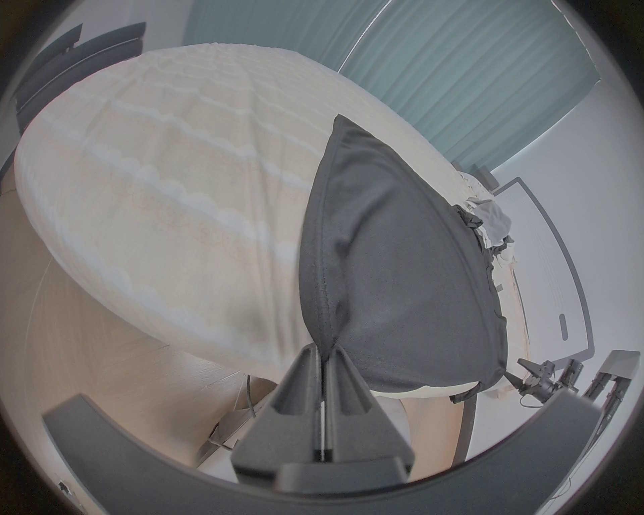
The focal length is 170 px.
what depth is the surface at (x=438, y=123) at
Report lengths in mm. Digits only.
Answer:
1111
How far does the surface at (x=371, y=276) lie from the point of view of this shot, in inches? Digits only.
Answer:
6.6
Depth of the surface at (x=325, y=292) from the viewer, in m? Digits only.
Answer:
0.128
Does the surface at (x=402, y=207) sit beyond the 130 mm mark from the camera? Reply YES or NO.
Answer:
YES
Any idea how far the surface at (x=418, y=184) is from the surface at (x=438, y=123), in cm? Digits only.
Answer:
155.6
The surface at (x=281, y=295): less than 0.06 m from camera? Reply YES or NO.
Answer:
NO
